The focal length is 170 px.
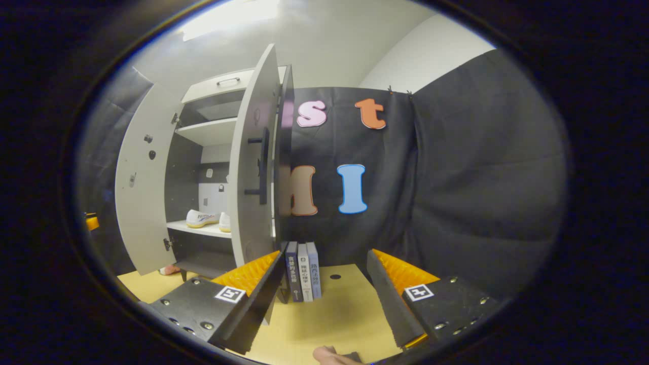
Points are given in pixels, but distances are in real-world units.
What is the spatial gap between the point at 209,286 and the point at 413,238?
41.81 inches

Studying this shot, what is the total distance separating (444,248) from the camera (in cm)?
61.3

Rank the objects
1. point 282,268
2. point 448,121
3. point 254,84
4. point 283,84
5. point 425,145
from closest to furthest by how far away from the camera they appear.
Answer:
point 282,268
point 254,84
point 283,84
point 448,121
point 425,145

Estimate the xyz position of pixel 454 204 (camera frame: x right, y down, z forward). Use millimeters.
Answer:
(632, 102, 608)

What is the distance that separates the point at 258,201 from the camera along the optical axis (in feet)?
1.090

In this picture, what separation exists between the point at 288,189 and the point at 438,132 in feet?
3.013

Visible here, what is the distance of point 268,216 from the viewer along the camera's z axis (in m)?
0.425

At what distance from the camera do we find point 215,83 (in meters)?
0.450

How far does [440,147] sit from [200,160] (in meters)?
1.342

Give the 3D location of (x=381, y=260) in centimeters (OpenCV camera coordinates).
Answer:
(4.9, 7.4, 12.2)

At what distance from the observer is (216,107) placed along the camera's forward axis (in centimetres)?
55.8

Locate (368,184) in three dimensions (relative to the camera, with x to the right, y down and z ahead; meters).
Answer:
(0.246, -0.009, 0.915)

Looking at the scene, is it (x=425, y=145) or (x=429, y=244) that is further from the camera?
(x=425, y=145)

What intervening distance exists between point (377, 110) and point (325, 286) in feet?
4.018

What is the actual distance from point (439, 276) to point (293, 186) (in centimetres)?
101.0

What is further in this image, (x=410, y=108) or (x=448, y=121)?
(x=410, y=108)

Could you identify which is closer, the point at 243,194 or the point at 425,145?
the point at 243,194

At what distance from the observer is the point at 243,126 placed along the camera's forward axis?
0.227 meters

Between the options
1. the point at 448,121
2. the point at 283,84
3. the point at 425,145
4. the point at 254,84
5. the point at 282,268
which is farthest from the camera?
the point at 425,145

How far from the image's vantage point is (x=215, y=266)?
487 millimetres

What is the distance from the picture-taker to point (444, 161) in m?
0.695

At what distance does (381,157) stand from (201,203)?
1070 mm

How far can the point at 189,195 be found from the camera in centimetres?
59.2
